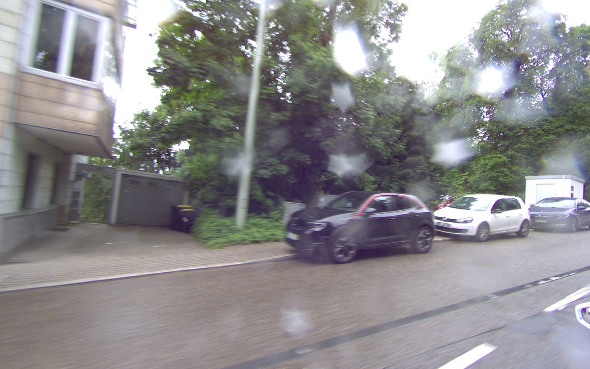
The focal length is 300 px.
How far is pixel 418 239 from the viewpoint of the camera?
25.4 feet

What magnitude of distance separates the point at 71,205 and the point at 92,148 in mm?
3844

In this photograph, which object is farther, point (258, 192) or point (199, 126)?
point (258, 192)

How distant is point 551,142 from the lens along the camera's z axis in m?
30.9

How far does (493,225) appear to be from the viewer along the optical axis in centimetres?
1046

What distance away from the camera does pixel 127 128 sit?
2129cm

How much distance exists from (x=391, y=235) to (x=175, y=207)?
9.65 metres

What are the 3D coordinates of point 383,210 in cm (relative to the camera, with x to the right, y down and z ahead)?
(214, 55, 745)

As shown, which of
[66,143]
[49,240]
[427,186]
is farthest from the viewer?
[427,186]

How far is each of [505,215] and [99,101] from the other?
12765 mm

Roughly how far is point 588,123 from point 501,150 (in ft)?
24.5

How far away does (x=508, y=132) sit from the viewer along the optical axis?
31.3 meters

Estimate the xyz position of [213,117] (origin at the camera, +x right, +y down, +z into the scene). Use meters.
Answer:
(-2.37, -1.87, 8.58)

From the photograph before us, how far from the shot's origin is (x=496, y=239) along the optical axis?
32.3 ft

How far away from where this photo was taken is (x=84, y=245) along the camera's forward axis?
8228 mm

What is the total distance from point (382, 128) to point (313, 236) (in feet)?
28.6

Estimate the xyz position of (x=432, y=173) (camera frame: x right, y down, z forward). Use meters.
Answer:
(5.97, -0.55, 13.32)

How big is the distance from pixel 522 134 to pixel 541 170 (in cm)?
407

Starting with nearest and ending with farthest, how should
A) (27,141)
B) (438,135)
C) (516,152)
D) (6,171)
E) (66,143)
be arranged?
1. (6,171)
2. (27,141)
3. (66,143)
4. (438,135)
5. (516,152)

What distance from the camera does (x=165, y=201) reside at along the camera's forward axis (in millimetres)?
13839

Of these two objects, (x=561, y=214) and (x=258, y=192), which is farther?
(x=561, y=214)

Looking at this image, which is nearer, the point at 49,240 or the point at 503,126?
the point at 49,240

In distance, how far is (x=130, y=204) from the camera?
519 inches
